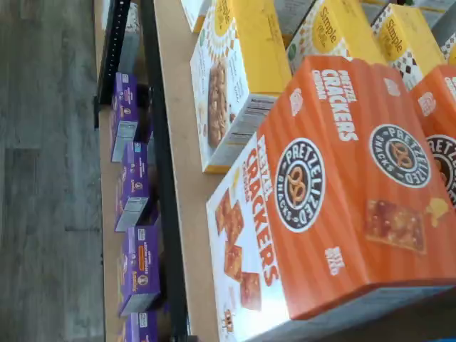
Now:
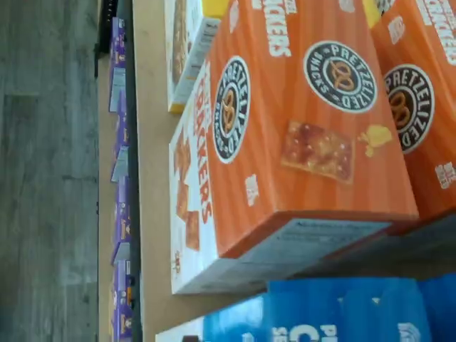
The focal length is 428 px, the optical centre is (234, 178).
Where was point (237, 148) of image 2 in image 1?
[312, 220]
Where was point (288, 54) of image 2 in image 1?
[356, 138]
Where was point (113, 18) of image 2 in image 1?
[116, 74]
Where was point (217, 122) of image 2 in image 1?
[281, 193]
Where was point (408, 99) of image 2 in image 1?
[444, 165]
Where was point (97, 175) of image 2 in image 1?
[101, 225]
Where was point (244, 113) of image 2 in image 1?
[319, 190]
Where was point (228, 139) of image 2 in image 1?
[298, 210]
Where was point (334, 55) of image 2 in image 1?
[392, 136]
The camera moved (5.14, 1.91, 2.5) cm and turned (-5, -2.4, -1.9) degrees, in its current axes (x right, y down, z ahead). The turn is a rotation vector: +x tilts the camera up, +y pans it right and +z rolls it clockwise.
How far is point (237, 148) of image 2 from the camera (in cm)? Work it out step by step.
In image 1: (312, 220)
Lens distortion: small
Corrected for the turn = (312, 220) rotated by (5, 2.4, 1.9) degrees = (329, 186)
Parallax in x = 329 - 237 = 92 px
Pixels from centre = 329 - 234 = 95 px
Depth = (focal length · move right - pixels from centre · move ahead) / parallax = (428 · 5.14 - 95 · 2.5) / 92 = (2199.92 - 237.5) / 92 = 1962.42 / 92 = 21.3 cm
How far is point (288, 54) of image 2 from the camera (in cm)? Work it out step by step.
In image 1: (356, 138)
Lens distortion: small
Corrected for the turn = (356, 138) rotated by (5, 2.4, 1.9) degrees = (379, 104)
Parallax in x = 379 - 288 = 91 px
Pixels from centre = 379 - 234 = 145 px
Depth = (focal length · move right - pixels from centre · move ahead) / parallax = (428 · 5.14 - 145 · 2.5) / 91 = (2199.92 - 362.5) / 91 = 1837.42 / 91 = 20.2 cm
